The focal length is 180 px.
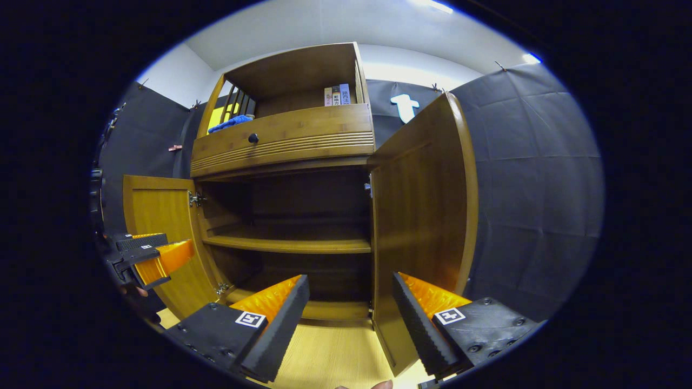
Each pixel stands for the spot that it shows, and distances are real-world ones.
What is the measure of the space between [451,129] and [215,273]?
73.8cm

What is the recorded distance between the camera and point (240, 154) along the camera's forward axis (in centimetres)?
37.9

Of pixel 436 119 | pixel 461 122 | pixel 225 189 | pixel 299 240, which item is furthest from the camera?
pixel 225 189

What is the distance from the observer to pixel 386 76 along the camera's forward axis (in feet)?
3.174

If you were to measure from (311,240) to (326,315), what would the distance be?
30.7 centimetres

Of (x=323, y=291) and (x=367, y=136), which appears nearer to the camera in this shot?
(x=367, y=136)

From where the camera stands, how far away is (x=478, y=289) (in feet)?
2.179

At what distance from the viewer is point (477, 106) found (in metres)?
0.697

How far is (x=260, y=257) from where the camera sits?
798mm

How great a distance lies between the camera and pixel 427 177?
14.1 centimetres

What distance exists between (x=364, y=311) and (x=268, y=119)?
0.720m

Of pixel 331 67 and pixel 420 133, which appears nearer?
pixel 420 133

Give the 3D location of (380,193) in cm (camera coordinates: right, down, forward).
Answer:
(6.1, -1.0, 30.9)

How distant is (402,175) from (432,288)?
145 millimetres

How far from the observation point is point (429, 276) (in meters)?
0.138

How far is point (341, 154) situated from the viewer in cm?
37.2

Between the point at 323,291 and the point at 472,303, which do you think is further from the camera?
the point at 323,291

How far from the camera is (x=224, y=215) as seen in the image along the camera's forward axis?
57.1cm

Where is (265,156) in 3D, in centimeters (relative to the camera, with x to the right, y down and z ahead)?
(-19.7, -11.6, 37.7)

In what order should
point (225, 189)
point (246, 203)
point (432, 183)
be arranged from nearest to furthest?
point (432, 183), point (225, 189), point (246, 203)

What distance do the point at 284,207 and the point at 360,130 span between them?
1.902 ft

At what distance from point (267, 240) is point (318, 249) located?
18.8cm

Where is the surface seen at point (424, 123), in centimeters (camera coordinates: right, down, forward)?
(6.6, -7.3, 12.5)
